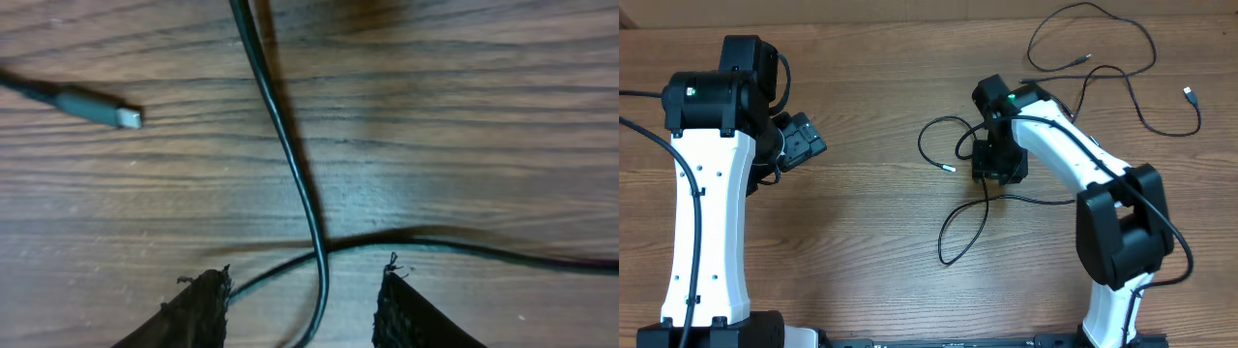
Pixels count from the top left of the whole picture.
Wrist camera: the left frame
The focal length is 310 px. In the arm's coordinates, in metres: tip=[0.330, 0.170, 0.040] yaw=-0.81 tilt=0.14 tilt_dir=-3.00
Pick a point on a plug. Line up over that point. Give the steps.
Plug: at (97, 106)
Where the gripper would land: (315, 204)
Gap right in the picture ≈ -0.082 m
Gap up in the picture ≈ 0.040 m
Picture right, in the arm's axes = (cos(yaw), sin(yaw)) = (cos(-0.81), sin(-0.81)) = (0.689, -0.724)
Picture up, in the arm's axes = (-sin(yaw), cos(yaw)) = (0.724, 0.689)
Move = gap right × picture right + gap up × picture up = -0.082 × (0.689, -0.724) + 0.040 × (0.724, 0.689) = (-0.028, 0.087) m
New position = tip + move = (0.330, 0.170) + (-0.028, 0.087) = (0.302, 0.257) m
Distance to move = √((-0.028)² + 0.087²) = 0.091 m
Lined up before moving (within 0.02 m)? 0.091 ≥ 0.02, so no
